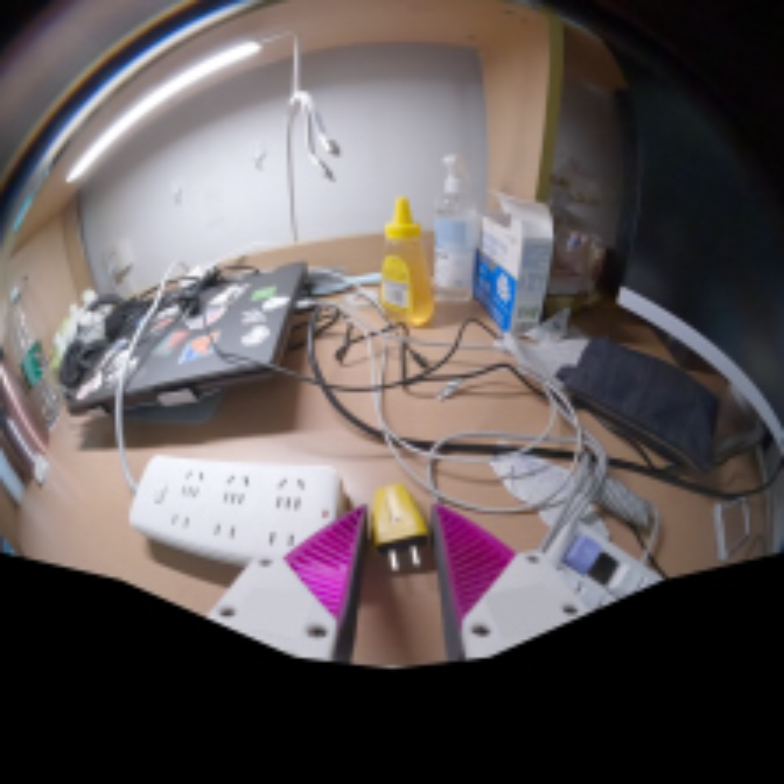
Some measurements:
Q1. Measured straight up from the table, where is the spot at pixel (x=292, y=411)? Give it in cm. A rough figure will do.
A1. ~0 centimeters

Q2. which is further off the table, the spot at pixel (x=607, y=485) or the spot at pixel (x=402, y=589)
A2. the spot at pixel (x=607, y=485)

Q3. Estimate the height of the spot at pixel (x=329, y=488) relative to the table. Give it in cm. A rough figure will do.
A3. ~3 centimeters

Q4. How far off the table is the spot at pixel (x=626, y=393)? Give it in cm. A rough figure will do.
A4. ~3 centimeters

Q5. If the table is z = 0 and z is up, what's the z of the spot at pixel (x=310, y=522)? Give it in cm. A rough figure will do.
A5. ~3 centimeters

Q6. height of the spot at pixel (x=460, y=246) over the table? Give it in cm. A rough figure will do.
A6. ~8 centimeters

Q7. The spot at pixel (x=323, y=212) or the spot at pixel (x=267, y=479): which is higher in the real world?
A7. the spot at pixel (x=323, y=212)

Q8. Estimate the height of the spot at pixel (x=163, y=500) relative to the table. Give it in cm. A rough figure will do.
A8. ~3 centimeters

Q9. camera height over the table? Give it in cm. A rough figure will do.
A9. ~19 centimeters

